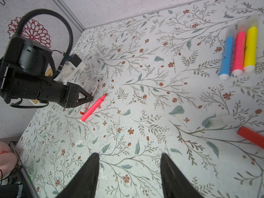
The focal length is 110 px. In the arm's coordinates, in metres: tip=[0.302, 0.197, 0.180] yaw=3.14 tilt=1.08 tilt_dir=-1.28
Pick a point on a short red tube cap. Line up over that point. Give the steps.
Short red tube cap: at (256, 138)
Spot straight below the gripper: (168, 162)
Error right in the picture ≈ 0.140 m
Error up in the picture ≈ 0.028 m
Picture right, in the arm's axes = (cos(yaw), sin(yaw)) = (cos(3.14), sin(3.14)) = (-1.000, 0.002)
Picture up, in the arm's axes = (-sin(yaw), cos(yaw)) = (-0.002, -1.000)
Move = error right × picture right + error up × picture up = 0.140 × (-1.000, 0.002) + 0.028 × (-0.002, -1.000) = (-0.140, -0.028) m
Target = tip + move = (0.302, 0.197) + (-0.140, -0.028) = (0.162, 0.169) m
Length of the move = √((-0.140)² + (-0.028)²) = 0.143 m
Lined up already (within 0.02 m)? 0.143 ≥ 0.02, so no
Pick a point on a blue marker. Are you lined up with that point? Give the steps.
Blue marker: at (226, 56)
Spot straight below the gripper: (168, 162)
Error right in the picture ≈ 0.159 m
Error up in the picture ≈ 0.180 m
Picture right, in the arm's axes = (cos(yaw), sin(yaw)) = (cos(3.14), sin(3.14)) = (-1.000, 0.002)
Picture up, in the arm's axes = (-sin(yaw), cos(yaw)) = (-0.002, -1.000)
Move = error right × picture right + error up × picture up = 0.159 × (-1.000, 0.002) + 0.180 × (-0.002, -1.000) = (-0.159, -0.180) m
Target = tip + move = (0.302, 0.197) + (-0.159, -0.180) = (0.143, 0.017) m
Length of the move = √((-0.159)² + (-0.180)²) = 0.240 m
Lined up (within 0.02 m)? 0.240 ≥ 0.02, so no
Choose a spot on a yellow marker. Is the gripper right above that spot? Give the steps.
Yellow marker: at (249, 48)
Spot straight below the gripper: (168, 162)
Error right in the picture ≈ 0.197 m
Error up in the picture ≈ 0.182 m
Picture right, in the arm's axes = (cos(yaw), sin(yaw)) = (cos(3.14), sin(3.14)) = (-1.000, 0.002)
Picture up, in the arm's axes = (-sin(yaw), cos(yaw)) = (-0.002, -1.000)
Move = error right × picture right + error up × picture up = 0.197 × (-1.000, 0.002) + 0.182 × (-0.002, -1.000) = (-0.197, -0.182) m
Target = tip + move = (0.302, 0.197) + (-0.197, -0.182) = (0.105, 0.015) m
Length of the move = √((-0.197)² + (-0.182)²) = 0.268 m
Lined up (within 0.02 m)? 0.268 ≥ 0.02, so no
